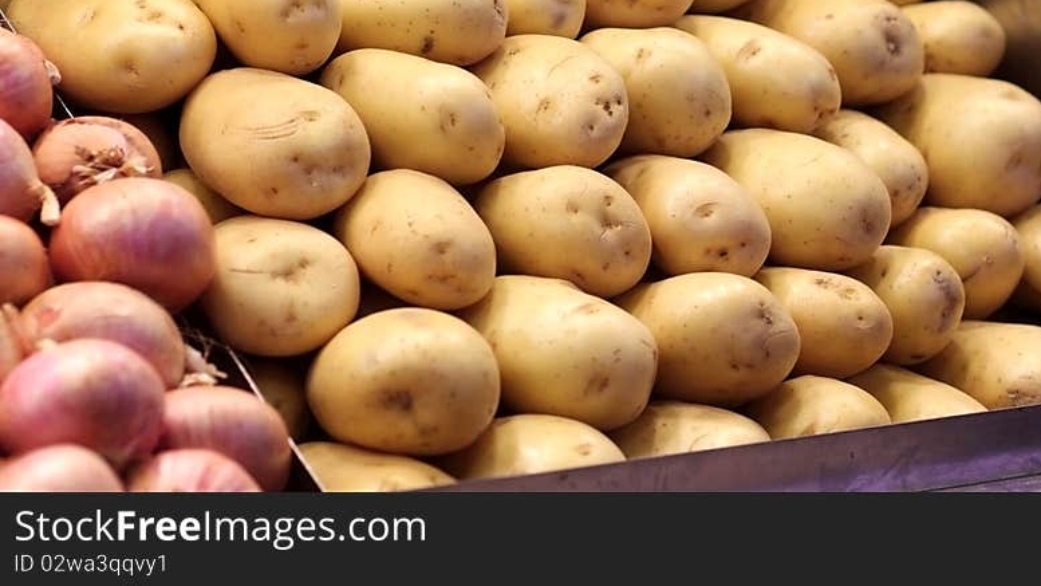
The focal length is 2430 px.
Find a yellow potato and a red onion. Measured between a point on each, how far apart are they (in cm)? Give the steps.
Yellow potato: pixel (115, 40), depth ~ 105.7 cm
Red onion: pixel (137, 240), depth ~ 96.3 cm
Offset in the image plane ~ 8.7 cm
Depth offset = 105.7 - 96.3 = 9.4 cm
Distance = sqrt(offset in the image plane**2 + depth offset**2) = sqrt(8.7**2 + 9.4**2) = 12.8 cm
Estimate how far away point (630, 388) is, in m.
1.048
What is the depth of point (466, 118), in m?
1.080
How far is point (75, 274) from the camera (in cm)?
96.2
